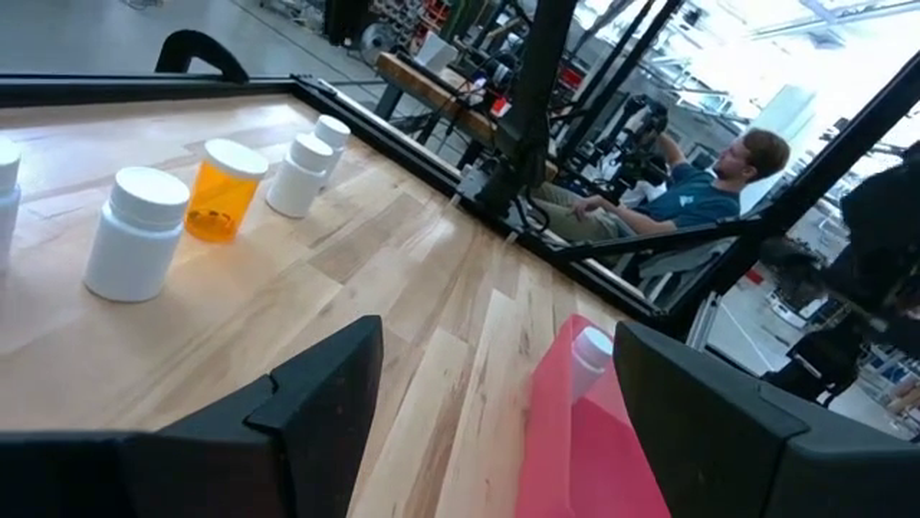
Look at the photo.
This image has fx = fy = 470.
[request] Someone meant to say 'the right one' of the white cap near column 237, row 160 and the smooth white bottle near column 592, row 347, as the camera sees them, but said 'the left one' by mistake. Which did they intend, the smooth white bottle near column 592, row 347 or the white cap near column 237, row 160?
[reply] the smooth white bottle
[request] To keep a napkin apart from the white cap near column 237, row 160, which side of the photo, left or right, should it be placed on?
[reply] right
